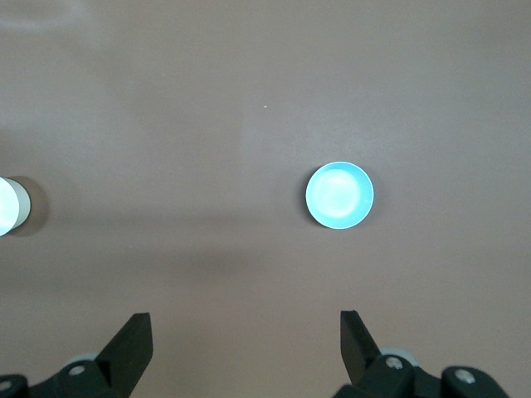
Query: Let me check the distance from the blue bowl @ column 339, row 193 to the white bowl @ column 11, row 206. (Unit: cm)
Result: 59.6
